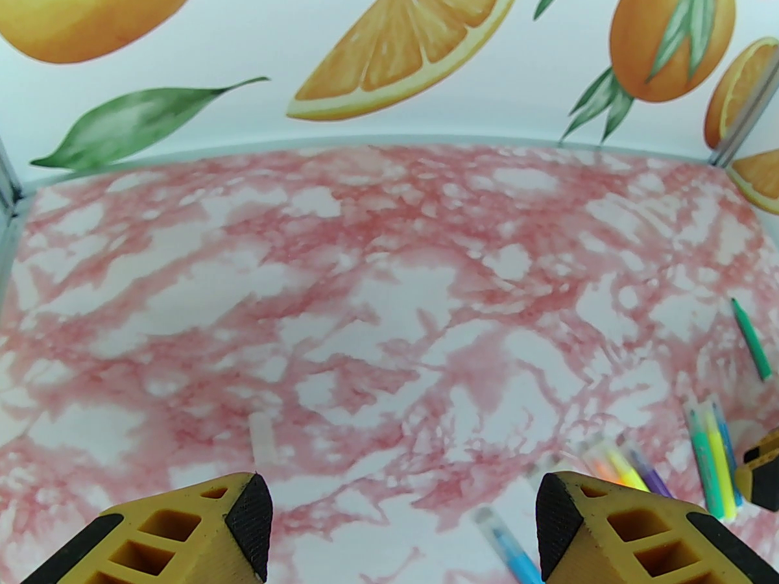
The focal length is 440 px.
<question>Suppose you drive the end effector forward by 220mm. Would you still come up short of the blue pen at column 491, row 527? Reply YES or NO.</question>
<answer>NO</answer>
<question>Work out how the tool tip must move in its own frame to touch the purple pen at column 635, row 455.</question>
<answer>right: 207mm; down: 186mm; forward: 136mm</answer>
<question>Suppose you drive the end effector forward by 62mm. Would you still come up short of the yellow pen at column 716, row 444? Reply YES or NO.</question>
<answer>YES</answer>
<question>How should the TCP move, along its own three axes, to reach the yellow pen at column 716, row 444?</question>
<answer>right: 312mm; down: 197mm; forward: 131mm</answer>
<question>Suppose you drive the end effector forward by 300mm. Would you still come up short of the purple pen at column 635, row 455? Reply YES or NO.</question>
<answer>NO</answer>
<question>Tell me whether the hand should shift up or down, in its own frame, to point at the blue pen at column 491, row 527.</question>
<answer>down</answer>
